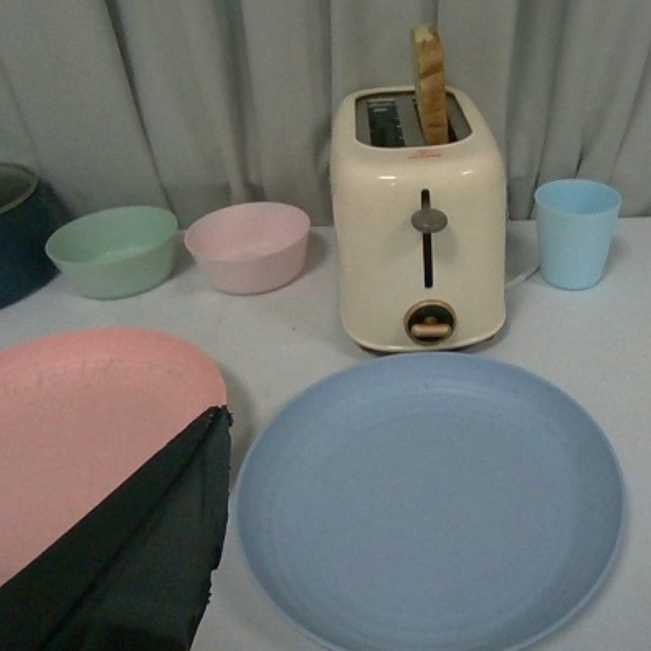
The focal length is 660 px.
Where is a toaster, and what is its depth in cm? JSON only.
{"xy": [420, 209], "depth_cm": 45.7}
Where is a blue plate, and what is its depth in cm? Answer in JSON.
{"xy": [430, 501], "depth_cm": 39.6}
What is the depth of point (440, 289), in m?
0.488
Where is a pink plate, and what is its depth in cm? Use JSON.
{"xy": [15, 443], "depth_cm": 44.8}
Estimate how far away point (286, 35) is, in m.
0.588
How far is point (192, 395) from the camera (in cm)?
47.3
